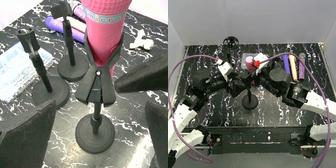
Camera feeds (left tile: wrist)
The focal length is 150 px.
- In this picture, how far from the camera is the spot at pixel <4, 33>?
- ~25.2 inches
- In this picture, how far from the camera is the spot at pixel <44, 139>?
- ~4.9 inches
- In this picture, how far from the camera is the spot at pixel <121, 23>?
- ~4.9 inches
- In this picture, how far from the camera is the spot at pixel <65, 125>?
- ~17.3 inches
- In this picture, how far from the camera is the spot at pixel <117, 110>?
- ~17.9 inches
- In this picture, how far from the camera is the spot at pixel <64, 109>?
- ~18.3 inches
